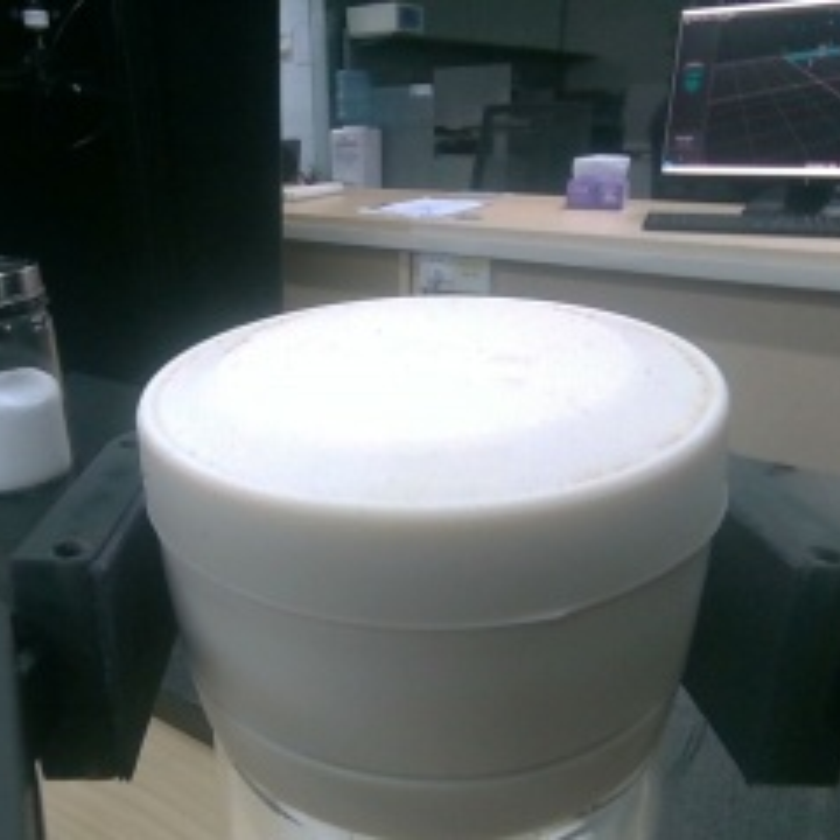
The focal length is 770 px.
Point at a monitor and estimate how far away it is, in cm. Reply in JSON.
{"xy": [831, 92], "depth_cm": 157.1}
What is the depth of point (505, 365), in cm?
8.0
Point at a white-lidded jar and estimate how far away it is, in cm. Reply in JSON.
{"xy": [435, 463], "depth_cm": 6.3}
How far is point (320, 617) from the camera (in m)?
0.06
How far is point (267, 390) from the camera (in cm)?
7.8
